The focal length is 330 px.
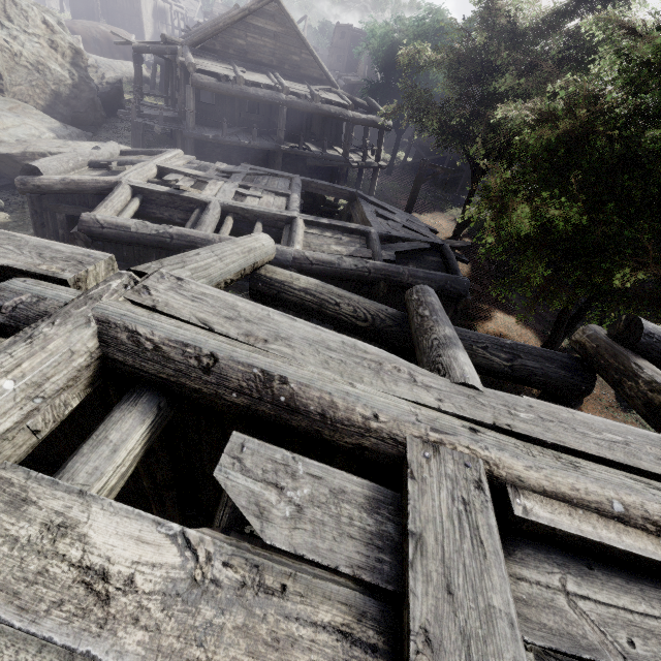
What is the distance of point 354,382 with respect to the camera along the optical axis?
187 centimetres

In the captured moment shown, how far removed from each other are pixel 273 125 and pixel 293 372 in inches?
848

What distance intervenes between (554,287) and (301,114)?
59.3 feet

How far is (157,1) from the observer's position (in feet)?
162

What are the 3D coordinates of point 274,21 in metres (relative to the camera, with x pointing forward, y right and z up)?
(17.11, -2.91, 16.01)

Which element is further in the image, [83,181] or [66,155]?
[66,155]

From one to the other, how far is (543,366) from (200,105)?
20.7m

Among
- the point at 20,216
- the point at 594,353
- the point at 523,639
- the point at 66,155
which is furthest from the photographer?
the point at 20,216

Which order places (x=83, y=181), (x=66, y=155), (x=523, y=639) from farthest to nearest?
(x=66, y=155)
(x=83, y=181)
(x=523, y=639)

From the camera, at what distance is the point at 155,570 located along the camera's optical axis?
1150 millimetres

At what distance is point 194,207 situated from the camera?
879 cm

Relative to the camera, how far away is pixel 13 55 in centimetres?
1595

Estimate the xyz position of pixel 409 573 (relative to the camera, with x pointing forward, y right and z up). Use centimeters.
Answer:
(119, 28, -88)

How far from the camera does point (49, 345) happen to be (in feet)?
5.16

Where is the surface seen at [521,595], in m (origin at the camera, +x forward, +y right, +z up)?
(1.33, 0.77, -1.07)

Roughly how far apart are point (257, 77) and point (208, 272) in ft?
62.5

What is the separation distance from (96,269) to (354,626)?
7.95ft

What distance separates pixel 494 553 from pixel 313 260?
6850 millimetres

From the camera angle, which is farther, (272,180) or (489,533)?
(272,180)

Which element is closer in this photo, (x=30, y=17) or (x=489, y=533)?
(x=489, y=533)

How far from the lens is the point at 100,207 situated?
24.7 ft

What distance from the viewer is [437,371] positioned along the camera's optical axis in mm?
2303

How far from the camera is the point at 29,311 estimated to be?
1.77 meters
